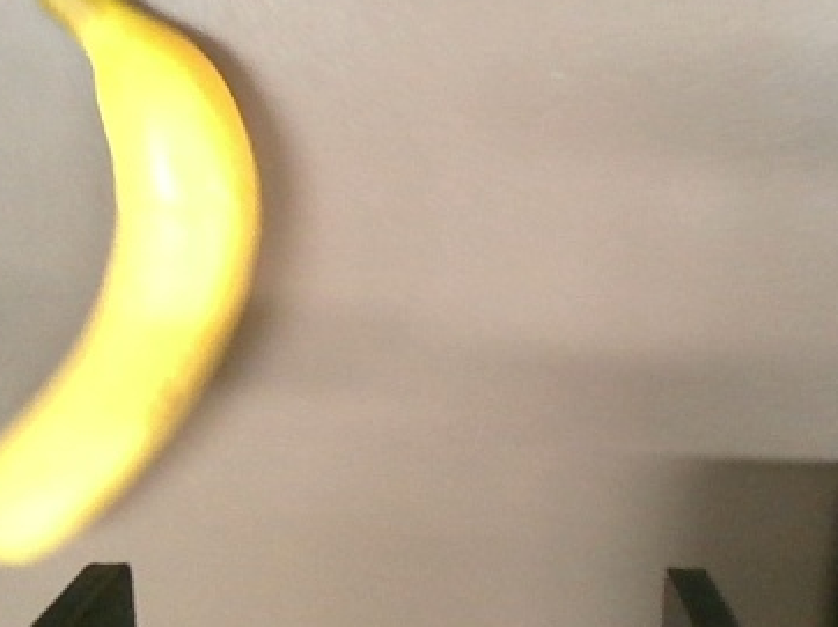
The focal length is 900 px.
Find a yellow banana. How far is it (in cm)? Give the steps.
Position in the image: (146, 352)
Edge pixels: (80, 529), (164, 22)
Size in the image = sqrt((164 - 80)**2 + (529 - 22)**2) = 514 px
Actual size ~ 16.0 cm
Depth = focal length * actual size / size in the image = 900 * 16.0 / 514 = 28.0 cm
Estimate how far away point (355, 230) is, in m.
0.28
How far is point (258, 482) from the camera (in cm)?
30.9
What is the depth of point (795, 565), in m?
0.30
